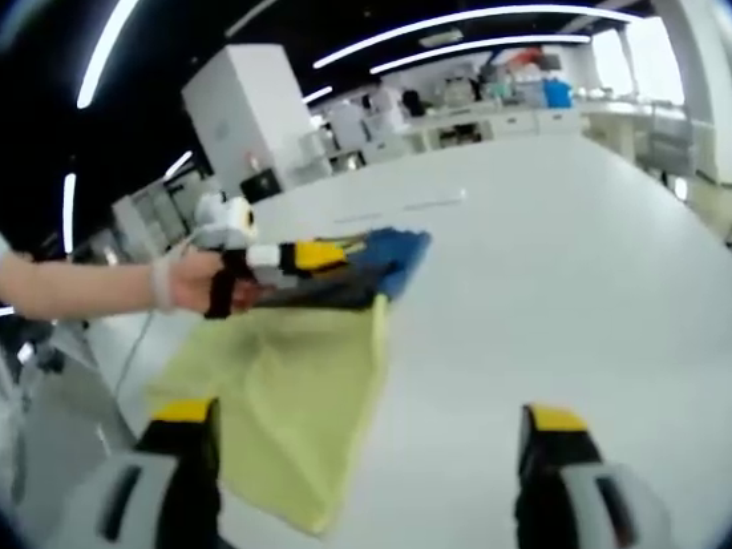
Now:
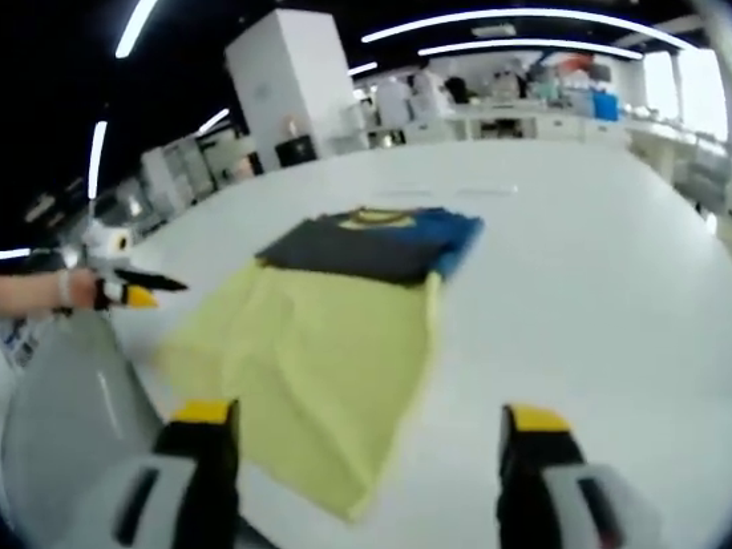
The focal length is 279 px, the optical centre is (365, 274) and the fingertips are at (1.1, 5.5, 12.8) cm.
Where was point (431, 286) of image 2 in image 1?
[377, 307]
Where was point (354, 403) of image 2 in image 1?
[311, 425]
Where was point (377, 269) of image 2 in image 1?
[330, 298]
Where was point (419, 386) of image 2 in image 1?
[369, 403]
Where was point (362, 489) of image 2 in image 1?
[323, 504]
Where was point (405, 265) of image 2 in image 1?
[355, 290]
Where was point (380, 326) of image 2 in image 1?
[333, 351]
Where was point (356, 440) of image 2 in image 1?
[315, 459]
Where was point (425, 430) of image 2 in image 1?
[378, 443]
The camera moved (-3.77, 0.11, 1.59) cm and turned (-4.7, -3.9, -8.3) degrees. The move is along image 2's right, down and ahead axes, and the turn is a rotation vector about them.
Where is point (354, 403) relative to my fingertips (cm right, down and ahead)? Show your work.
In image 1: (311, 425)
Lens distortion: too large to triangulate
Depth by eye ≈ 20.0 cm
Right of the camera ≈ -0.9 cm
Down from the camera ≈ 10.0 cm
From the fingertips = (right, down, depth) - fingertips = (-0.9, 10.0, 20.0) - (1.1, 5.5, 12.8) = (-2.0, 4.5, 7.2) cm
If I closed now, would that point be between the fingertips? no
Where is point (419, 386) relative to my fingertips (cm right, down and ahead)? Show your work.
In image 1: (369, 403)
Lens distortion: too large to triangulate
Depth by eye ≈ 19.9 cm
Right of the camera ≈ 4.1 cm
Down from the camera ≈ 8.6 cm
From the fingertips = (right, down, depth) - fingertips = (4.1, 8.6, 19.9) - (1.1, 5.5, 12.8) = (3.0, 3.1, 7.1) cm
If I closed now, would that point be between the fingertips? no
